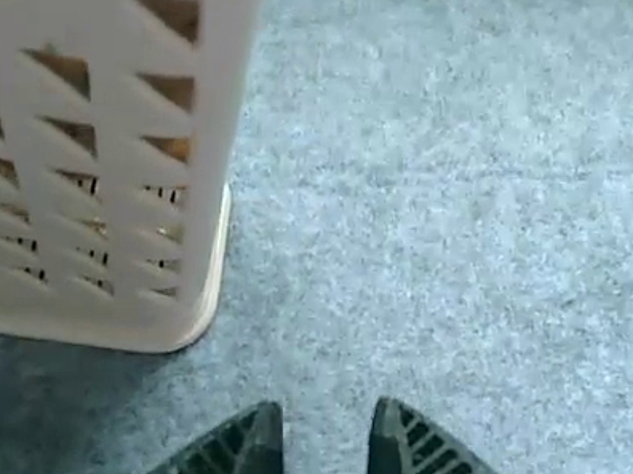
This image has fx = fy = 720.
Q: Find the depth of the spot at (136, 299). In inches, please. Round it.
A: From the lens, the spot at (136, 299) is about 7 inches away.
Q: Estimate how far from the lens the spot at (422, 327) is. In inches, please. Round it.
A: The range from the camera to the spot at (422, 327) is 9 inches.
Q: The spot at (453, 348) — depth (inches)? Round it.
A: Relative to the camera, the spot at (453, 348) sits at a depth of 9 inches.
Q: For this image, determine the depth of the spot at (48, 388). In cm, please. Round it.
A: The distance from the camera to the spot at (48, 388) is 20 centimetres.
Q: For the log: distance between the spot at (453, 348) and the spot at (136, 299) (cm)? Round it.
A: The spot at (453, 348) and the spot at (136, 299) are 10 centimetres apart.
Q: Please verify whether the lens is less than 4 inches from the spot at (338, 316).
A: No.
